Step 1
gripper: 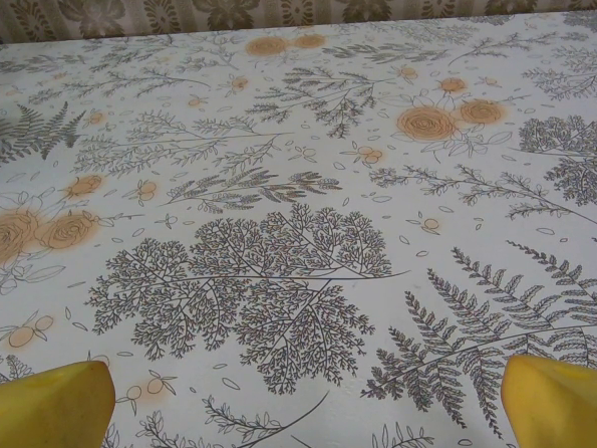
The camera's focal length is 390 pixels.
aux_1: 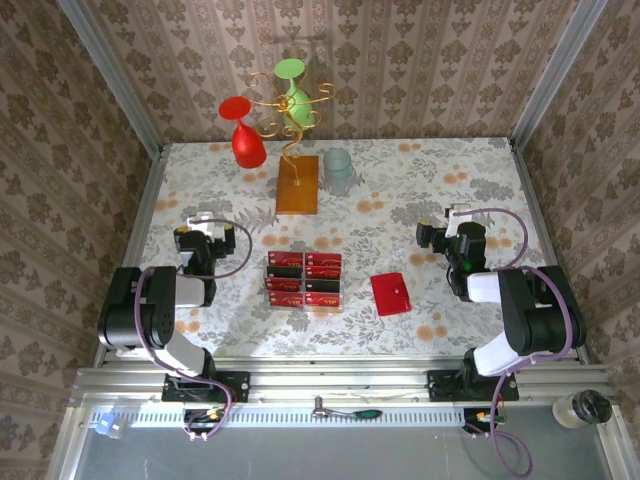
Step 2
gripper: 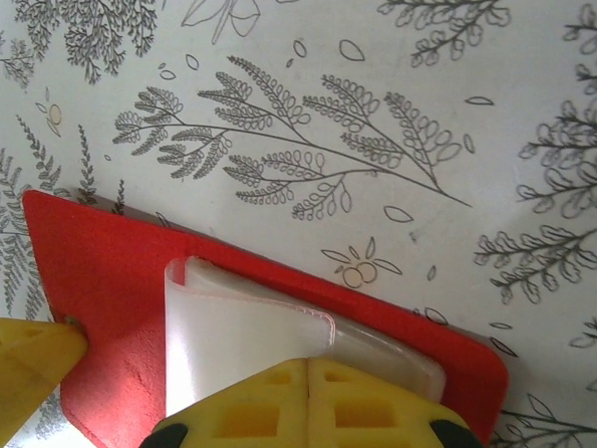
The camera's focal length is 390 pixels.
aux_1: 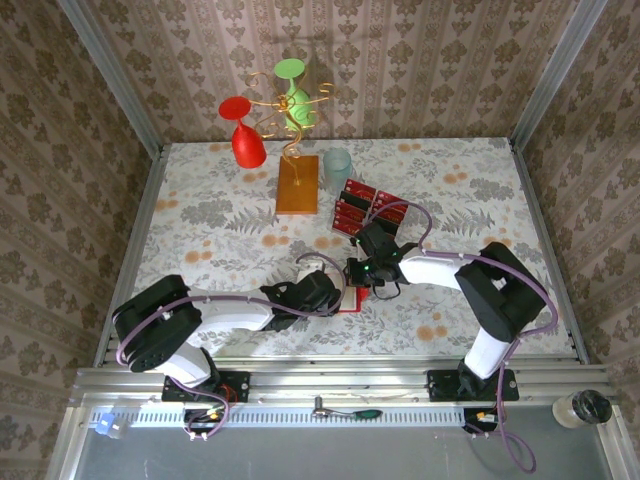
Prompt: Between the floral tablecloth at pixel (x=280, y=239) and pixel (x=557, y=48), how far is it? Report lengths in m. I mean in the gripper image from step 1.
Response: They're about 0.300 m apart.

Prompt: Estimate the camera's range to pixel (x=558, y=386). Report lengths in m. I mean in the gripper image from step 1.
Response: Roughly 0.074 m from the viewpoint.

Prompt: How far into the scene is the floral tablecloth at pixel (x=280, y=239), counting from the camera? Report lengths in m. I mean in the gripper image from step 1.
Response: 0.216 m, roughly.

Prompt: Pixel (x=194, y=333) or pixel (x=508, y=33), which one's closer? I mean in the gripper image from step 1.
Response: That would be pixel (x=194, y=333).

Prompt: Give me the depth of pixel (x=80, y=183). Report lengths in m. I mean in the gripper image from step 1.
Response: That's 0.262 m.

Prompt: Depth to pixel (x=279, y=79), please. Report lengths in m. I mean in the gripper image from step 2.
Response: It's roughly 0.096 m from the lens.

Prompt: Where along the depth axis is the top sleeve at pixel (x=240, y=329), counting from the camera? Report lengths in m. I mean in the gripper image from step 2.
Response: Maybe 0.103 m.

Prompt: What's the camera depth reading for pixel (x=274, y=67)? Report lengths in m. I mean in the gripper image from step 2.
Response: About 0.096 m from the camera.

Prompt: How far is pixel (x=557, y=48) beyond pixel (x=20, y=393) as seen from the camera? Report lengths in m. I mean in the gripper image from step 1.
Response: Something like 0.253 m.

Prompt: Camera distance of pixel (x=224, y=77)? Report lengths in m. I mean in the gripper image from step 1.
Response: The camera is 0.339 m from pixel (x=224, y=77).

